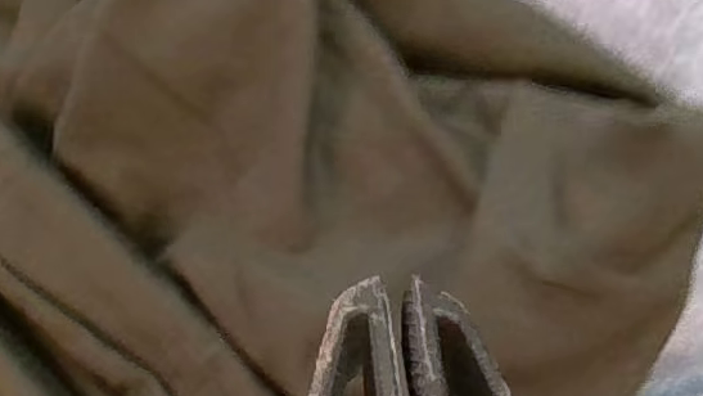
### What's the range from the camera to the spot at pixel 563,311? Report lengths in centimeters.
16.3 cm.

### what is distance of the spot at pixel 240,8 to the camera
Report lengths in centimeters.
20.4 cm.

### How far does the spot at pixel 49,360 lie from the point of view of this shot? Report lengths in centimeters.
21.8 cm.

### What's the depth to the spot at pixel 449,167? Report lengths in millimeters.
188 mm.

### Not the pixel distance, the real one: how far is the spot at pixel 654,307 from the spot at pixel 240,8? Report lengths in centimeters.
11.6 cm.

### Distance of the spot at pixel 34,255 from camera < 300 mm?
Yes.

